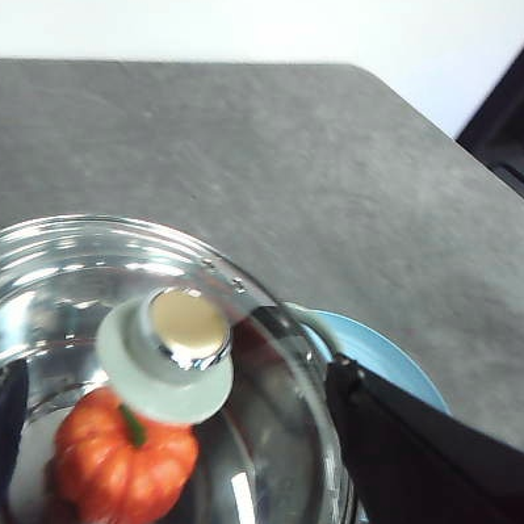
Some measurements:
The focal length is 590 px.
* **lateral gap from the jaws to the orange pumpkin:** 29mm left
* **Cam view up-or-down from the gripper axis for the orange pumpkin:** Down
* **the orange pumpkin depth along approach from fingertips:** 144mm
